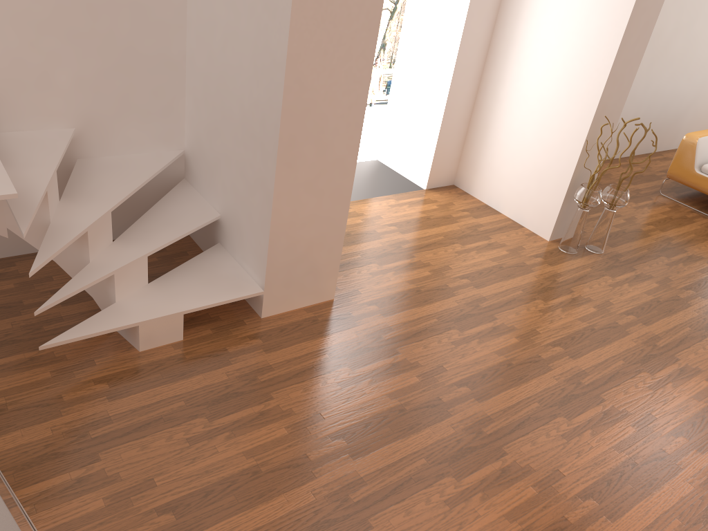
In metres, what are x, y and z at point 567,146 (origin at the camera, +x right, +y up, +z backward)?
(1.61, 0.89, -4.63)

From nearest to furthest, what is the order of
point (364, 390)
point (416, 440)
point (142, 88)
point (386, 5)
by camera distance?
point (416, 440), point (364, 390), point (142, 88), point (386, 5)

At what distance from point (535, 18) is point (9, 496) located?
4.56m

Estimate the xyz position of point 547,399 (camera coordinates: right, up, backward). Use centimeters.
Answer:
(103, -71, -324)

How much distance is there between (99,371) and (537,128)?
3623 millimetres

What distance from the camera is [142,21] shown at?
3379 mm

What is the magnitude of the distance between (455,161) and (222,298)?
2.99 m

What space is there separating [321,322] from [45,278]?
158 cm

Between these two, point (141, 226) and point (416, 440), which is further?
point (141, 226)

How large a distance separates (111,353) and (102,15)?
1777 millimetres

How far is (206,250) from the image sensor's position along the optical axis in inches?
143

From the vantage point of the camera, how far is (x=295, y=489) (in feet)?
8.25

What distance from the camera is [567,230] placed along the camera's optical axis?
188 inches

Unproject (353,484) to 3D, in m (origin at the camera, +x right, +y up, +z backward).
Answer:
(0.00, -0.92, -2.58)

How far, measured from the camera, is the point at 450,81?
4.99 m

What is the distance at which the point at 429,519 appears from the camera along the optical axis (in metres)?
2.49

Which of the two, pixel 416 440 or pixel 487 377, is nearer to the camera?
pixel 416 440

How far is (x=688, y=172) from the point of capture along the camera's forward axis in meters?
6.05

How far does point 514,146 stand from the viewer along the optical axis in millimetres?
5030

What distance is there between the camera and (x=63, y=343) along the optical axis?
2.79 meters

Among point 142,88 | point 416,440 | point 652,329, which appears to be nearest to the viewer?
point 416,440

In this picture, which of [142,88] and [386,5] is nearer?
[142,88]

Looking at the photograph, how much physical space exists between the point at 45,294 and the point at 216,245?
0.97 metres
